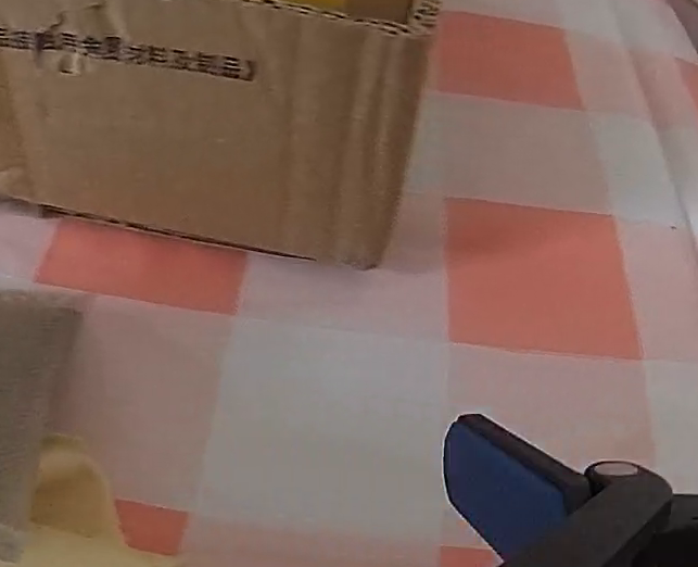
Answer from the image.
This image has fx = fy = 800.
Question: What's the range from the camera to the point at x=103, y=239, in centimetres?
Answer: 22.0cm.

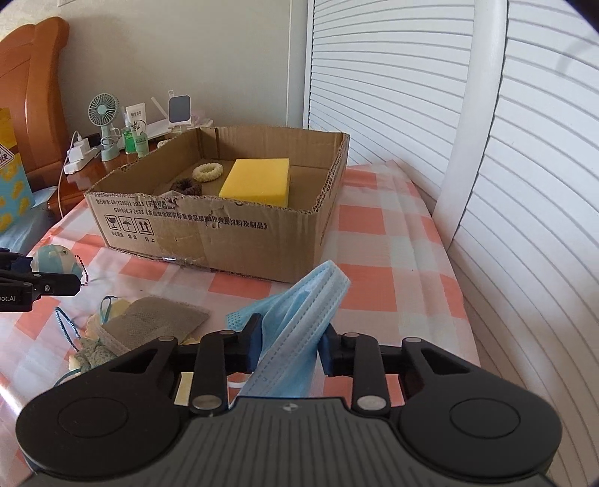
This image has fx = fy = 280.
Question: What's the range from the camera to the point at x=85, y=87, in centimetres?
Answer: 64.9cm.

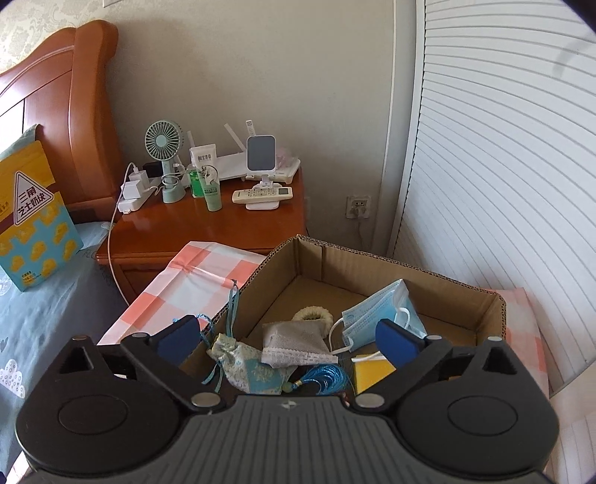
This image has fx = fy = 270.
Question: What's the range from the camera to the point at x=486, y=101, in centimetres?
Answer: 35.2cm.

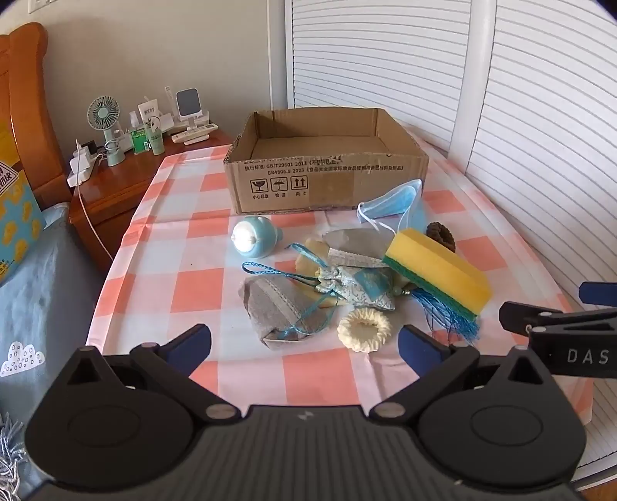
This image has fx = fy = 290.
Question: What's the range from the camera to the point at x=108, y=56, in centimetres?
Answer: 58.0cm.

